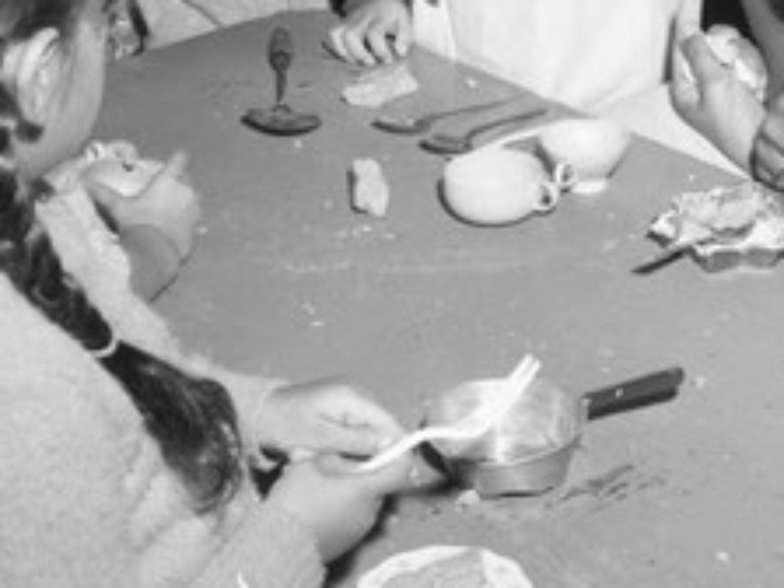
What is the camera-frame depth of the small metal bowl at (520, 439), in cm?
176.6
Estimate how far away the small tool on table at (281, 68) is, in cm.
244.7
